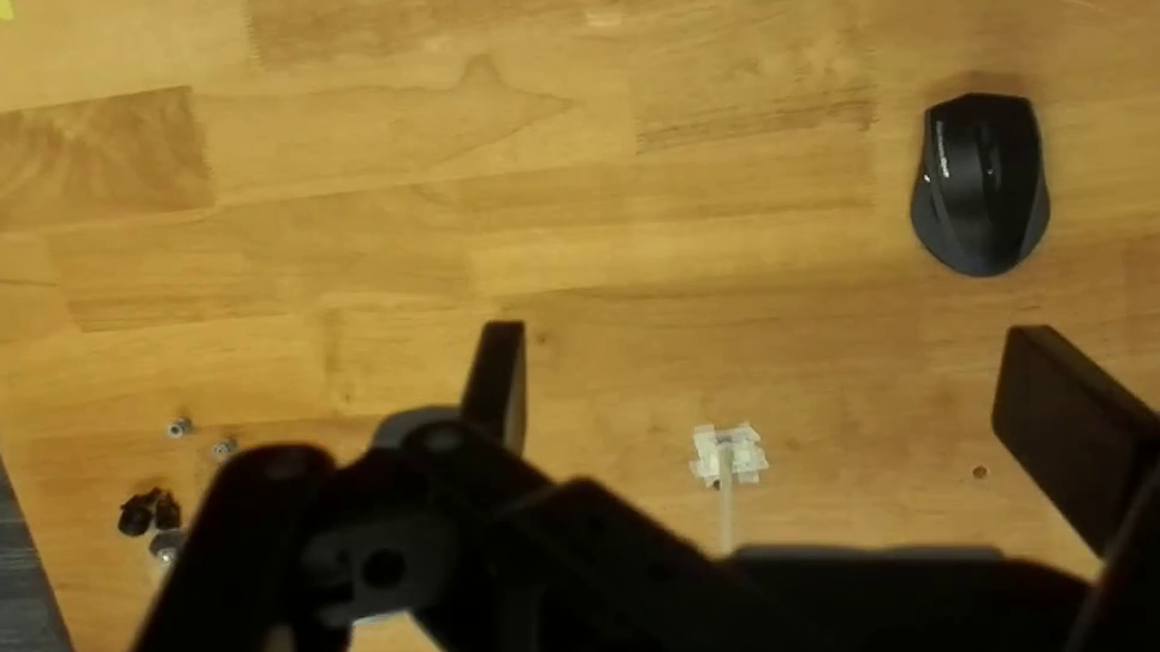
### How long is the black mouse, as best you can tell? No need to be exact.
About 10 centimeters.

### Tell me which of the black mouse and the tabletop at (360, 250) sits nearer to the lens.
The black mouse.

